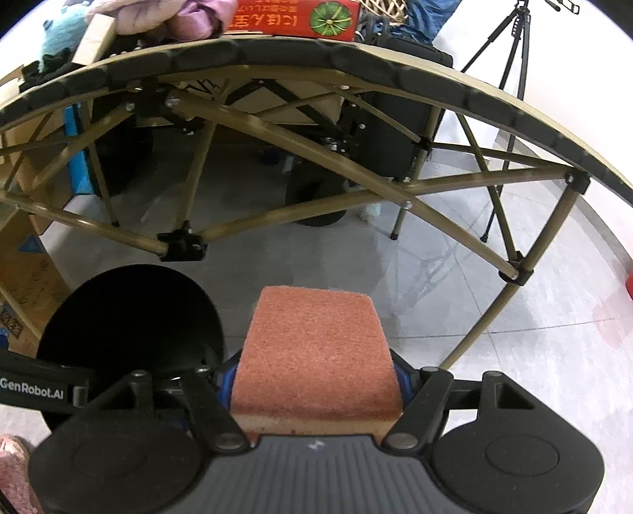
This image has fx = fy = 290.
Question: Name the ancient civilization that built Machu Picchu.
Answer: Machu Picchu was built by the Inca civilization.

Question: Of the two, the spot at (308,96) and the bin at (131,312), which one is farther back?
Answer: spot at (308,96)

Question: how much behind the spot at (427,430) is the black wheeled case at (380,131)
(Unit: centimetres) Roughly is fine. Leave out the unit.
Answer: 68

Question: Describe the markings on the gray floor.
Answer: The floor has thin straight lines dividing it into large, glossy tiles.

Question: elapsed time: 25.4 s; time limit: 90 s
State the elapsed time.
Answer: The elapsed time is 25.4 s.

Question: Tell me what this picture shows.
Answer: A gripper holds an orange-pink block beside a folding-style table with crisscrossing tan legs, with assorted items on top and a black bin, boxes and a tripod around it on a gray tiled floor.

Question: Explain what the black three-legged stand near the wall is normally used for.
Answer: It is a tripod, normally used to hold a camera or similar device steady.

